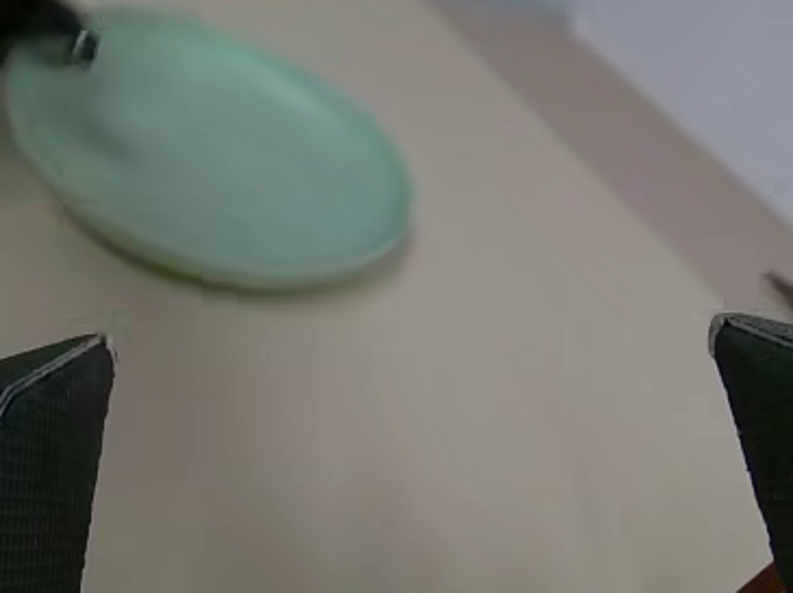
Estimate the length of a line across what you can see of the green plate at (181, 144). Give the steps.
Actual size ≈ 19.4 cm
Endpoints: (12, 65), (395, 246)
Size in the image = √((395 - 12)² + (246 - 65)²) = 424 px
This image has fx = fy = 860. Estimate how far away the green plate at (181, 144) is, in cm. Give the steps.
Distance = focal length · actual size / size in the image = 860 · 19.4 / 424 = 39.3 cm
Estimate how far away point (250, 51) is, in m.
0.51
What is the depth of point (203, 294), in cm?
34.8
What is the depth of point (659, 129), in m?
0.73
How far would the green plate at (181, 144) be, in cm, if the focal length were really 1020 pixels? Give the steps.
Distance = focal length · actual size / size in the image = 1020 · 19.4 / 424 = 46.7 cm
